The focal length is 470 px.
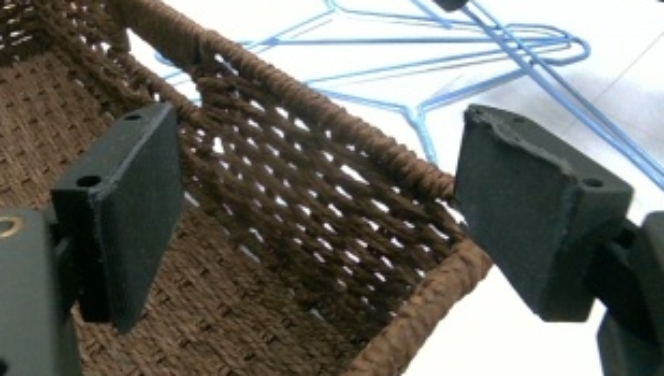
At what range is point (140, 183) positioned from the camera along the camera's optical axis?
0.086 m

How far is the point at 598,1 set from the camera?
0.527m

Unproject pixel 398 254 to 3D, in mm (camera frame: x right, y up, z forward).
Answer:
(24, -24, 175)

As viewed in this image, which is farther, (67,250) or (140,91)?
(140,91)

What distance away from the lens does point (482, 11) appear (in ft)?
1.594

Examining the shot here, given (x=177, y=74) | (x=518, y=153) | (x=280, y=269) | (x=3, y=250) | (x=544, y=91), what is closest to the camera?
(x=3, y=250)

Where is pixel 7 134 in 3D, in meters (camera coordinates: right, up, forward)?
(-0.217, 0.036, 0.291)

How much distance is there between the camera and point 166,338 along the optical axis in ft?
0.713

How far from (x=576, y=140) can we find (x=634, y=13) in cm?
24.9

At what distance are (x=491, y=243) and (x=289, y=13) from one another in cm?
39.3

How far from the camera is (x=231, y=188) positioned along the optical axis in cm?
23.7

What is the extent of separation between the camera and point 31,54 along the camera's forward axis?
349mm

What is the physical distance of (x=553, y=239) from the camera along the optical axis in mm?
84

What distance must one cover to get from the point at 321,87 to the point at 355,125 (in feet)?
0.710

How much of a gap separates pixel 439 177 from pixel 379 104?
0.224 metres

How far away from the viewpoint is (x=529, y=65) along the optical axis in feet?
1.400

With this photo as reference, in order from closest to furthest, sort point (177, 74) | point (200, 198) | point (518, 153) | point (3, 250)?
point (3, 250), point (518, 153), point (200, 198), point (177, 74)

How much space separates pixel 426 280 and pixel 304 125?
8.6 cm

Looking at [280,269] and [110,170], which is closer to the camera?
[110,170]

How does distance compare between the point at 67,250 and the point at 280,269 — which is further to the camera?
the point at 280,269

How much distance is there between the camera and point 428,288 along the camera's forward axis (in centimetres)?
12.0

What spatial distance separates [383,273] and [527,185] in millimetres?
101

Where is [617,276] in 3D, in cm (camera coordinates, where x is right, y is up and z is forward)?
(4.5, -1.4, 7.8)
